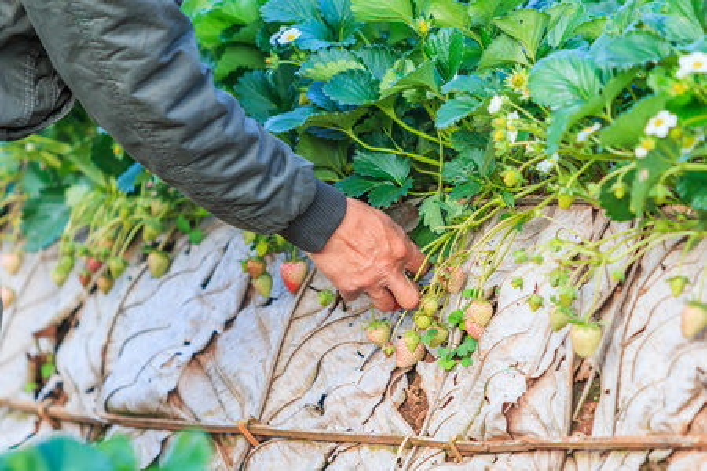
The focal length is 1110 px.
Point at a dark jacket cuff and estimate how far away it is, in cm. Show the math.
Pixel: (318, 220)
Opposite edges: (297, 247), (338, 190)
Size in pixels = √((338 - 297)² + (247 - 190)²) = 70 px
Actual size ≈ 9.5 cm
Depth = focal length · actual size / size in pixels = 1110 · 9.5 / 70 = 150.6 cm
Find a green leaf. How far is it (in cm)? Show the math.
Pixel: (632, 49)
Opposite edges: (596, 55), (670, 46)
Size in pixels = √((670 - 596)² + (55 - 46)²) = 75 px
Actual size ≈ 8.5 cm
Depth = focal length · actual size / size in pixels = 1110 · 8.5 / 75 = 125.8 cm
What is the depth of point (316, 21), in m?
1.695
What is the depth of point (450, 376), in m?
1.520
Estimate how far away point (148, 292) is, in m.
2.024
